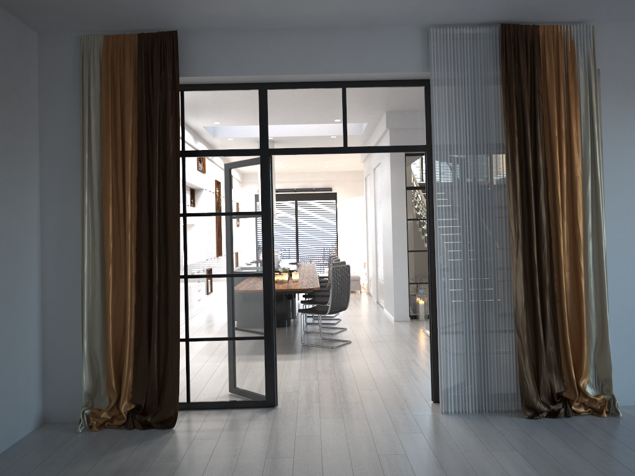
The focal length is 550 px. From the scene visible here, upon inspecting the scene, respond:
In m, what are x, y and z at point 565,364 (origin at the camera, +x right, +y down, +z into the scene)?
(1.91, 1.09, 4.23)

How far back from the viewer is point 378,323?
28.3 ft

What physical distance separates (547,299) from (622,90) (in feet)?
5.88

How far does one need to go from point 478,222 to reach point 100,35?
334 cm

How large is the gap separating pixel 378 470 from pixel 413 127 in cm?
268

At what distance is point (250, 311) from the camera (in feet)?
15.0

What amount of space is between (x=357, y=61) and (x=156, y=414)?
3135 mm

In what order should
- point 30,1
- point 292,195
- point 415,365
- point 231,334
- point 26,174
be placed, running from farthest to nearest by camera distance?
point 292,195 > point 415,365 > point 231,334 > point 26,174 > point 30,1

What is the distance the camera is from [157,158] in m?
4.22

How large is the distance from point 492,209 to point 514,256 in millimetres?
417

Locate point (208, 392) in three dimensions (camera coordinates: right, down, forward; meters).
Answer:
(-0.90, 1.40, 4.55)

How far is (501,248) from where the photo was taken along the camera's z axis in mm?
4328

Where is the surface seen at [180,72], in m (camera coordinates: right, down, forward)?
(-1.09, -1.21, 4.38)

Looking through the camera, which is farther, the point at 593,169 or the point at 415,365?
the point at 415,365

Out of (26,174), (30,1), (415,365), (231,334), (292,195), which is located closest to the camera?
(30,1)

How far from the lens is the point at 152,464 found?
3468 mm

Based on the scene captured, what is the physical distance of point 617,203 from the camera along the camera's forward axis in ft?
14.4

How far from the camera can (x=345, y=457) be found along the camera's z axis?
3500 millimetres

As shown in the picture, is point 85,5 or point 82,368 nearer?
point 85,5

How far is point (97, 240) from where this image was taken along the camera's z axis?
14.0 feet

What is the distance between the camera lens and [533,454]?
3477 mm

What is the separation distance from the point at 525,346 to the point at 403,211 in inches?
188

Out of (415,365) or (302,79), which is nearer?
(302,79)
